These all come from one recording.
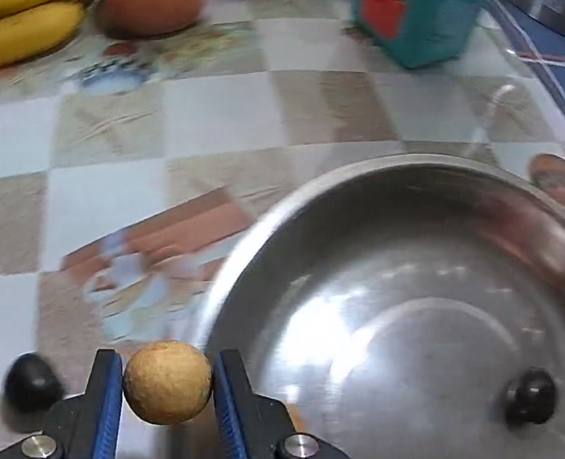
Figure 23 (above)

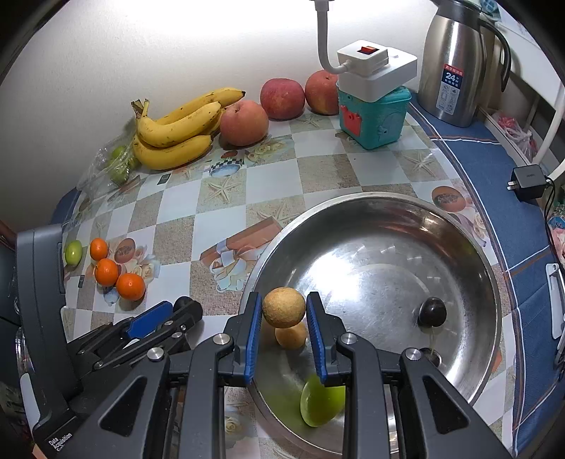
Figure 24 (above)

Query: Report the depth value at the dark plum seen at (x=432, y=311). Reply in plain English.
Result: Looks like 14.1cm.
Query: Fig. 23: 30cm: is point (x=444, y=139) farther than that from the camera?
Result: no
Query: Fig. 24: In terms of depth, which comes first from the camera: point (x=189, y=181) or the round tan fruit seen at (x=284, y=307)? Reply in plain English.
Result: The round tan fruit seen at (x=284, y=307) is closest.
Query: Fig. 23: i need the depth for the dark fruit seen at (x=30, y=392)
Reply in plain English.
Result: Close to 15.0cm.
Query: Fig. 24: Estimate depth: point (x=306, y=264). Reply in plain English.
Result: Somewhere near 19.6cm.
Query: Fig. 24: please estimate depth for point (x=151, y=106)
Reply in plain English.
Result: About 32.6cm from the camera.
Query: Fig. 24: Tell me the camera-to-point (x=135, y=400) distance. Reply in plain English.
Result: It's roughly 4.6cm from the lens.
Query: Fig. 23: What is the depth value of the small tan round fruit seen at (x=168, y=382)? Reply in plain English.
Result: Somewhere near 10.5cm.
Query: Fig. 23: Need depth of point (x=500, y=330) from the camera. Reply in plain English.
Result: Approximately 20.4cm.
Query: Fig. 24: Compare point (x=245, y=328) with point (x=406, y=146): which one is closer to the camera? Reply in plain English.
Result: Point (x=245, y=328) is closer.
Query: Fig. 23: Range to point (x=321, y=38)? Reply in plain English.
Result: Roughly 29.3cm.
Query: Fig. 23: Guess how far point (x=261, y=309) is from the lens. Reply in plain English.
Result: Somewhere near 18.3cm.
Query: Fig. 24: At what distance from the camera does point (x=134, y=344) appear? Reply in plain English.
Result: The depth is 10.5cm.
